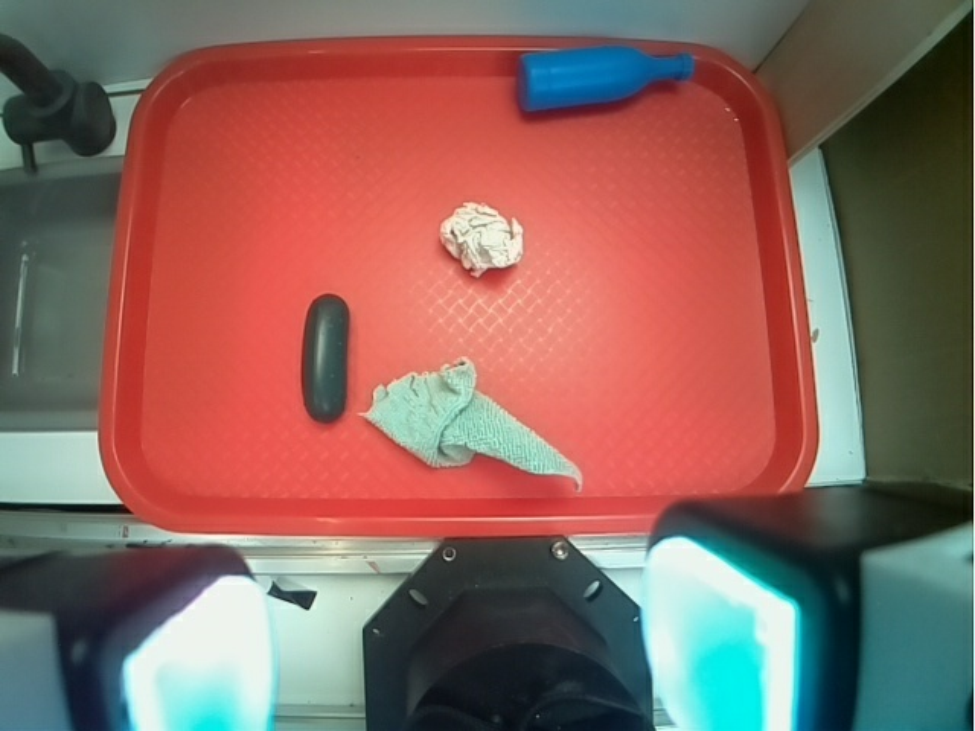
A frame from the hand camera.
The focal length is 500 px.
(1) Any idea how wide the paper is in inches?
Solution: Looks like 1.8 in.
